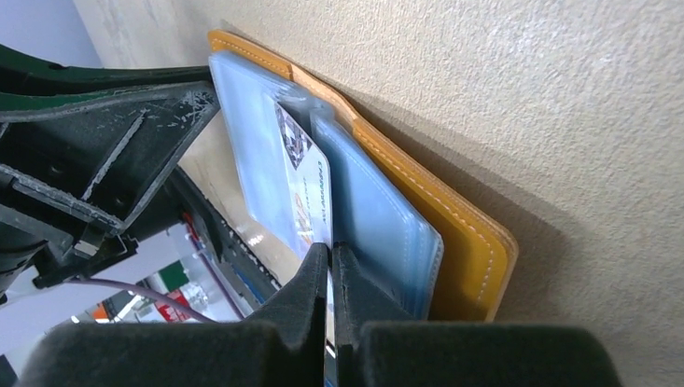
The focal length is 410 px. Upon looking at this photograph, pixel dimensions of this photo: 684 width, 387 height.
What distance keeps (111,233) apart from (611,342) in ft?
0.672

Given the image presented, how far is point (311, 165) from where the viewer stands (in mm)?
130

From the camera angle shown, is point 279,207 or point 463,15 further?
point 279,207

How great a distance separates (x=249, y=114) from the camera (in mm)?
164

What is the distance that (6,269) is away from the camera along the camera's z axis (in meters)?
0.214

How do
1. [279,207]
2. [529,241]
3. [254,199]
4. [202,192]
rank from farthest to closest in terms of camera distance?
[202,192], [254,199], [279,207], [529,241]

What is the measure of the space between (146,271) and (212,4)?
41.88 inches

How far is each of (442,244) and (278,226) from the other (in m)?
0.107

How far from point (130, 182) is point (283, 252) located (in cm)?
10.6

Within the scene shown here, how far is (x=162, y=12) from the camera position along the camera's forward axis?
237mm

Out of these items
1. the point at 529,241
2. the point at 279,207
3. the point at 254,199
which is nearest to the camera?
the point at 529,241

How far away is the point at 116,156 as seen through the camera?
0.184 metres

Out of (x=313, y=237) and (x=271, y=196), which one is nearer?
(x=313, y=237)

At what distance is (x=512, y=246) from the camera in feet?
0.307

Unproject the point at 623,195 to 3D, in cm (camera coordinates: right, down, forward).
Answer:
(5.1, 0.0, 7.4)

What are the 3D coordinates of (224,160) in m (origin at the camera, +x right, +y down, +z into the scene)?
(-0.082, -0.023, 0.282)

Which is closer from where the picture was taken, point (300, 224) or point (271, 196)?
point (300, 224)

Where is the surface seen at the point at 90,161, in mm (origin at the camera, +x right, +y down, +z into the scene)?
(-117, -15, 185)

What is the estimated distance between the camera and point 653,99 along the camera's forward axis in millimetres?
64

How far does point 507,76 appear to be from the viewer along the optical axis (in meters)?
0.082

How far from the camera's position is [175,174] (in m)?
0.436

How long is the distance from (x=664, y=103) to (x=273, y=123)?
0.385 feet
